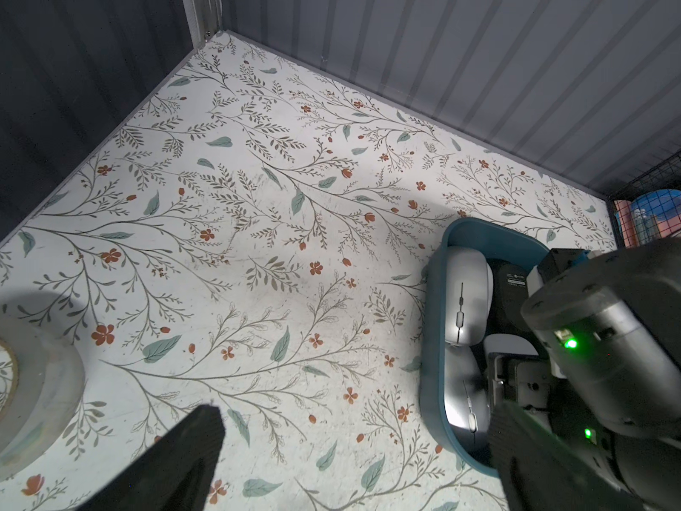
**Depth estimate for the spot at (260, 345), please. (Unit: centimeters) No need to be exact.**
29 centimeters

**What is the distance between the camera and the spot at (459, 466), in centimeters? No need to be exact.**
28 centimeters

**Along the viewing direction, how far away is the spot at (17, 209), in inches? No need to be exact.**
13 inches

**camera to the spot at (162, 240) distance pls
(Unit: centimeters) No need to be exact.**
32 centimeters

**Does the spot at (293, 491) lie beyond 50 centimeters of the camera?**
no

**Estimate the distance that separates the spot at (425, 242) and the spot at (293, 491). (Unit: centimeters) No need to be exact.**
30 centimeters

